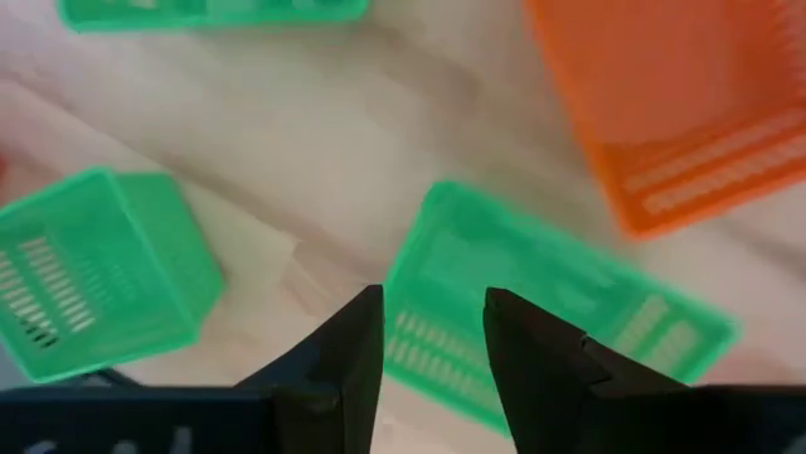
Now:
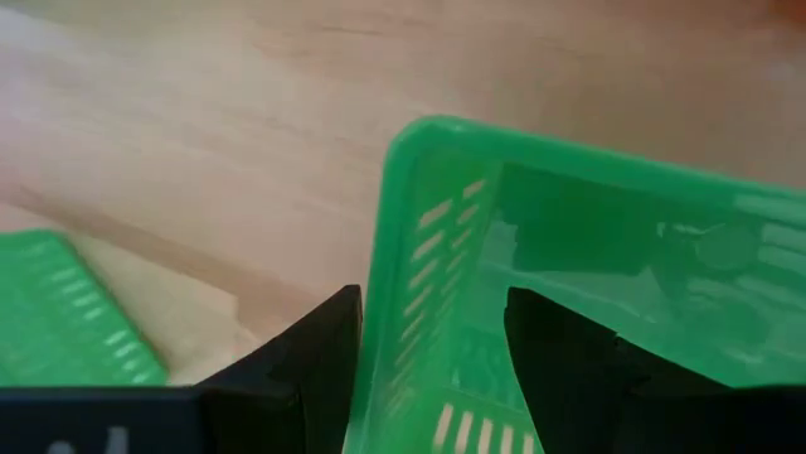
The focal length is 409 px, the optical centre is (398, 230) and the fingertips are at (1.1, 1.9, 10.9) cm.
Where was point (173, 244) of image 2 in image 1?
[260, 200]
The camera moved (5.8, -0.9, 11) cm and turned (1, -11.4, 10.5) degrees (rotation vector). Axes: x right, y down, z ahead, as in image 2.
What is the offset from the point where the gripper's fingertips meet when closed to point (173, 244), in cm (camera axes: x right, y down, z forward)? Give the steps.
In image 1: (260, 200)
Lens distortion: small
Corrected for the turn = (260, 200) rotated by (-1, 11.4, -10.5) degrees = (343, 226)
Parallax in x = 343 - 173 = 170 px
Pixels from centre = 343 - 398 = -55 px
Depth = (focal length · move right - pixels from centre · move ahead) / parallax = (409 · 5.8 - (-55) · 11) / 170 = (2372.2 - (-605)) / 170 = 2977.2 / 170 = 17.5 cm
Right of the camera = (x - centre x) · depth / focal length = (173 - 398) · 17.5 / 409 = -9.6 cm
Down from the camera = (y - centre y) · depth / focal length = (244 - 230) · 17.5 / 409 = 0.6 cm
From the fingertips = (right, down, depth) - fingertips = (-9.6, 0.6, 17.5) - (1.1, 1.9, 10.9) = (-10.7, -1.3, 6.6) cm
Would the fingertips close on that exact spot? no
